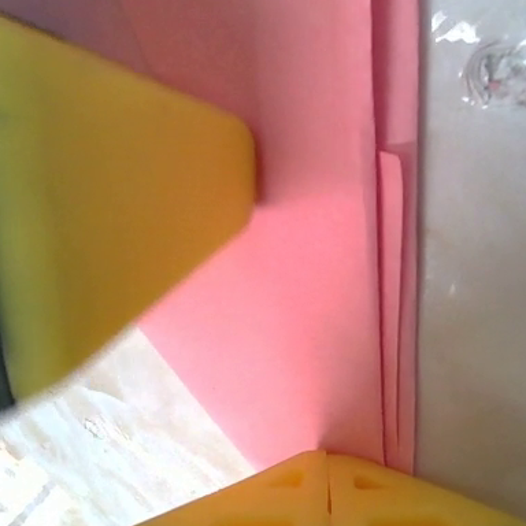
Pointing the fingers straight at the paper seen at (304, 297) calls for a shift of 5 mm to the left and 35 mm up.
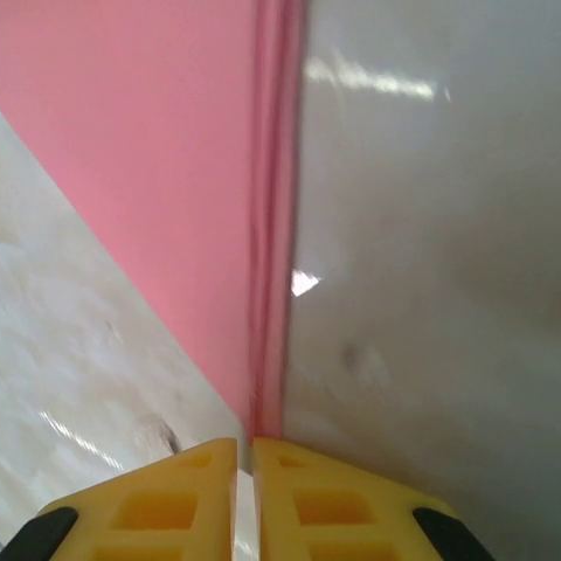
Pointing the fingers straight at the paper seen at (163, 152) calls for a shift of 15 mm to the left and 59 mm up.
